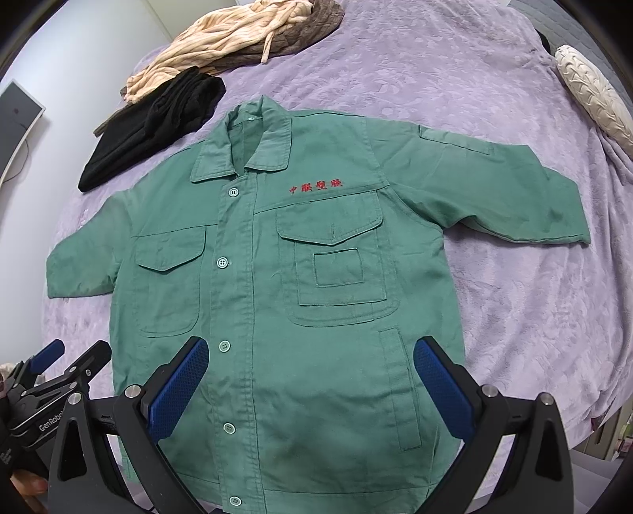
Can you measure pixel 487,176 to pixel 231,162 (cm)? around 40.3 centimeters
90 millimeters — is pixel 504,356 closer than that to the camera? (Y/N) N
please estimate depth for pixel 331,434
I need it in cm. around 21.7 centimeters
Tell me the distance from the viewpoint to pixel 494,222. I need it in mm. around 258 millimeters
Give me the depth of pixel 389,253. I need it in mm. around 275 millimeters
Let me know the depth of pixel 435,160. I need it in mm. around 296 millimeters
